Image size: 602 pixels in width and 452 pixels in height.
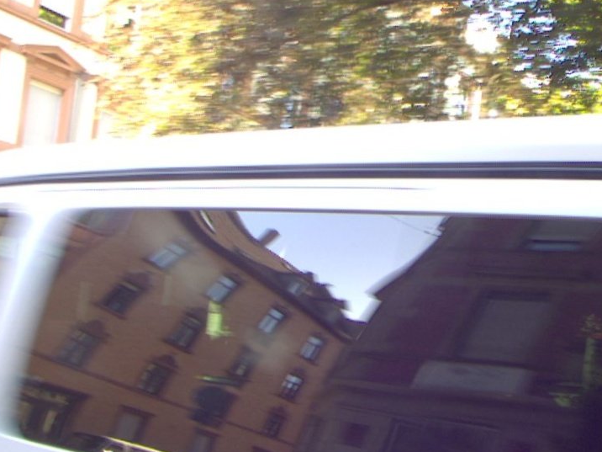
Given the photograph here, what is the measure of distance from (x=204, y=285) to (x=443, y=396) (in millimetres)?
616

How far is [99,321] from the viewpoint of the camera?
208 cm

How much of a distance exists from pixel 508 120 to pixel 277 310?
0.54 meters

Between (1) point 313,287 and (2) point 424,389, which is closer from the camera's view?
(2) point 424,389

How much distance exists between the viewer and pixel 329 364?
142 centimetres

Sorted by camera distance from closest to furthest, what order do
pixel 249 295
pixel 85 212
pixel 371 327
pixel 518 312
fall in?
pixel 518 312 → pixel 371 327 → pixel 249 295 → pixel 85 212

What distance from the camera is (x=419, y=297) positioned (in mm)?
1454

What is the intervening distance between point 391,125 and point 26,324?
106 centimetres

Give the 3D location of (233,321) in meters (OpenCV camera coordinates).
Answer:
(-0.14, 0.19, 1.67)

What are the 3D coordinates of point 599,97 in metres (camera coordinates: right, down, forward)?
(0.44, -0.18, 1.23)

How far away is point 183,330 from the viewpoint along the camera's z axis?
1.74 m

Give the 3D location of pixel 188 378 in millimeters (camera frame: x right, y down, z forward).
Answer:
(-224, 295, 1657)

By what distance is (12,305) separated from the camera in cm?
214

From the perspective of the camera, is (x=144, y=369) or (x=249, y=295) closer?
(x=249, y=295)

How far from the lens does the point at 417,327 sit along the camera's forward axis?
1.39 meters

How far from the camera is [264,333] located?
1.60 meters

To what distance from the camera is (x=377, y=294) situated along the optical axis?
5.01ft

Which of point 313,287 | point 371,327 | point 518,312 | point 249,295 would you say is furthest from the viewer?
point 249,295

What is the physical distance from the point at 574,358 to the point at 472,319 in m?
0.31

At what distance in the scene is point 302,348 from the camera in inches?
61.8

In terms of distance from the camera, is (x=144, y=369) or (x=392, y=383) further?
(x=144, y=369)

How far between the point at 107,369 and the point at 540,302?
1124mm

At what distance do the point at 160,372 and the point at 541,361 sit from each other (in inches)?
33.5
